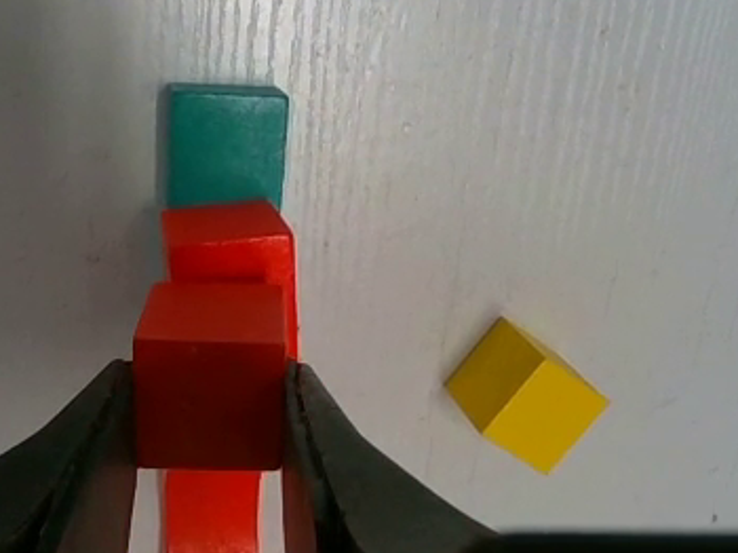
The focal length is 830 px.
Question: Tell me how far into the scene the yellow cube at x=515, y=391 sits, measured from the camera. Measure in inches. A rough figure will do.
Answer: Somewhere near 8in.

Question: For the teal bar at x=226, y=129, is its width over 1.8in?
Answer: nope

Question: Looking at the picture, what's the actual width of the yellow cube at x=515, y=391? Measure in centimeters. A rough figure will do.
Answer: Roughly 3cm.

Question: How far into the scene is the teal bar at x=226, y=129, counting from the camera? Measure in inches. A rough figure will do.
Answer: 7in or so.

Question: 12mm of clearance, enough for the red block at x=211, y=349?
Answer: nope

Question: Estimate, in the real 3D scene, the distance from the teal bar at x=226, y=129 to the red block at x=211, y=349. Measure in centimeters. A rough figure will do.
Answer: The distance is about 6cm.

